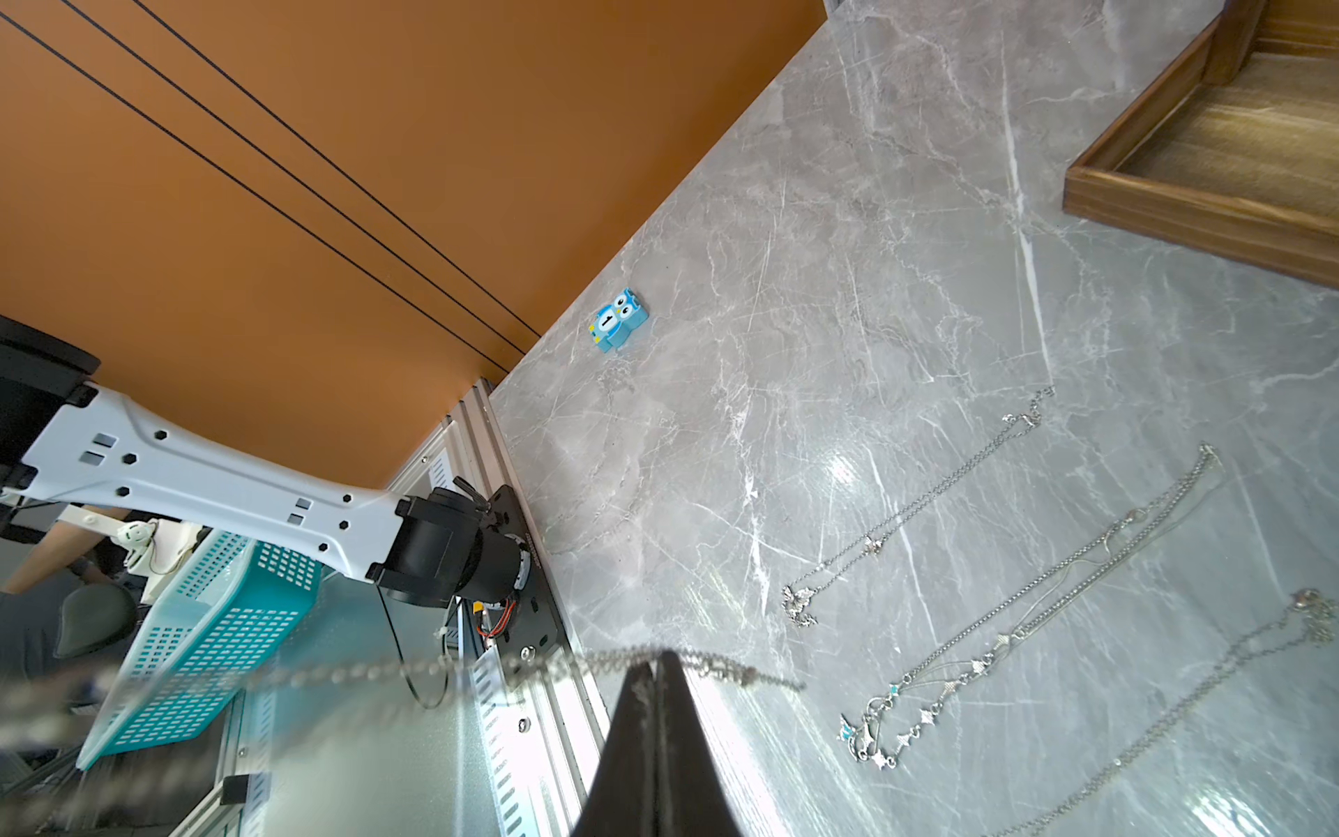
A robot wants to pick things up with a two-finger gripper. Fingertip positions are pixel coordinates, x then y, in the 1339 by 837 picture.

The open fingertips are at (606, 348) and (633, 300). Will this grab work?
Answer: No

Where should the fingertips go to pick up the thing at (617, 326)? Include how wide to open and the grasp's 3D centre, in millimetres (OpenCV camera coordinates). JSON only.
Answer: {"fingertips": [[594, 352], [640, 294]], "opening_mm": 89, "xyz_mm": [-46, -99, 583]}

